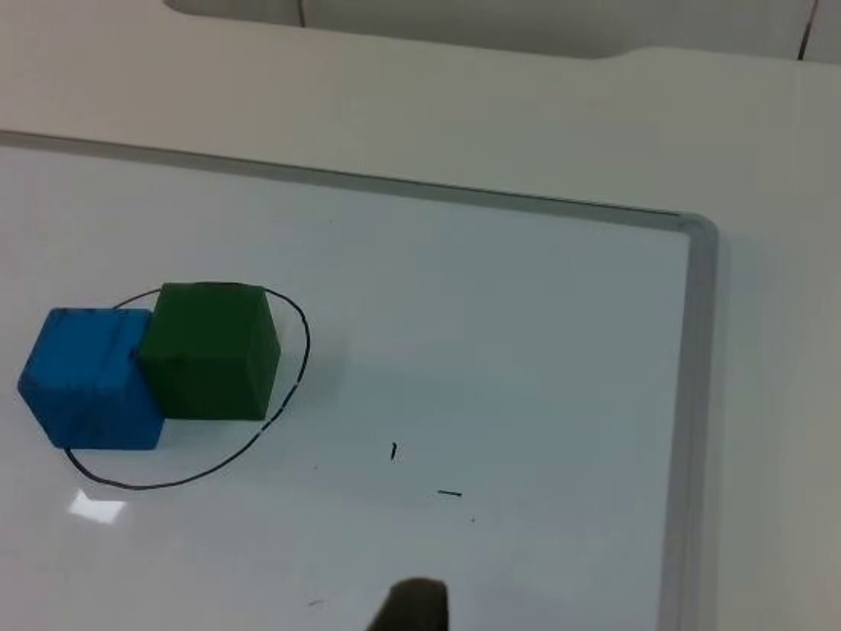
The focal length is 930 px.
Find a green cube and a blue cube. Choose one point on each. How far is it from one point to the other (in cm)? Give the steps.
Green cube: at (208, 352), depth ≈ 42.9 cm
Blue cube: at (83, 388), depth ≈ 41.7 cm
Gap across the image ≈ 5.4 cm
Depth gap = 42.9 - 41.7 = 1.2 cm
Distance = √(gap across the image² + depth gap²) = √(5.4² + 1.2²) = 5.5 cm
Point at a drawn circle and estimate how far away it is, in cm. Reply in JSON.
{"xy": [86, 472], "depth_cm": 44.8}
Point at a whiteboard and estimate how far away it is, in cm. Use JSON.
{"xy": [521, 339], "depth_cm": 50.5}
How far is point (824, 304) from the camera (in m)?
0.53
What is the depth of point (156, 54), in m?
0.70
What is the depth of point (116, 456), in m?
0.46
